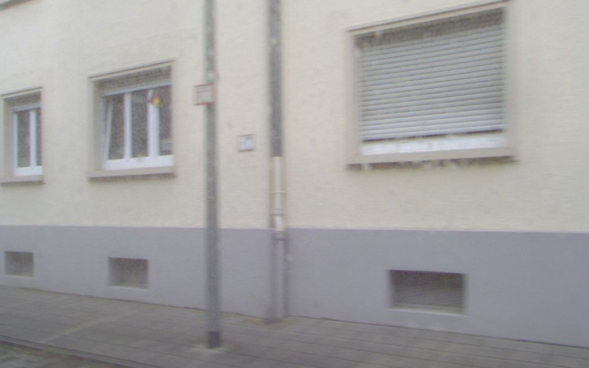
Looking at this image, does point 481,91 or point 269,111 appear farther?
point 269,111

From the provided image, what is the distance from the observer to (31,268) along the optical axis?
899cm

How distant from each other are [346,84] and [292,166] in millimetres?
1161

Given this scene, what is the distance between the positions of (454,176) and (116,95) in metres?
5.27

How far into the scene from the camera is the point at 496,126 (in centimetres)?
556

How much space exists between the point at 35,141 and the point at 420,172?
6.88 m

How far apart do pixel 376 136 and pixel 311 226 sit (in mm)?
1294

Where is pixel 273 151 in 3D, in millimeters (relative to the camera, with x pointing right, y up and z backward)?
(-272, 394, -6577)

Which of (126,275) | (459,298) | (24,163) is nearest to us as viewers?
(459,298)

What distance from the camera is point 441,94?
5.82 metres

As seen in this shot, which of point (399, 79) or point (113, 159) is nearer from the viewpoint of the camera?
point (399, 79)

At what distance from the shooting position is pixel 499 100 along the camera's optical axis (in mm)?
5550

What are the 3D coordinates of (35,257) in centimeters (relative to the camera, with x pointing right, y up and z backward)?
(-445, -120, -869)

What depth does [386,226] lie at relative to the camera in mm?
5934

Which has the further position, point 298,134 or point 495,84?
point 298,134

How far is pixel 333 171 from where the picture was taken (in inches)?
247

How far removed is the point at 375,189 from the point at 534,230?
169 centimetres

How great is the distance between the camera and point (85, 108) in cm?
817

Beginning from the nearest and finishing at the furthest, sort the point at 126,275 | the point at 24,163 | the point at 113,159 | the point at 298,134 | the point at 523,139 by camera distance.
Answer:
the point at 523,139
the point at 298,134
the point at 126,275
the point at 113,159
the point at 24,163

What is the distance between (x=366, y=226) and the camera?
605 cm

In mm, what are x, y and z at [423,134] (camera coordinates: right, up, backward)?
(1449, 530, -5930)

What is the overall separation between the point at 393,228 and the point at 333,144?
47.3 inches

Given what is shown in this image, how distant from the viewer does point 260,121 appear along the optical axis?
6555 mm
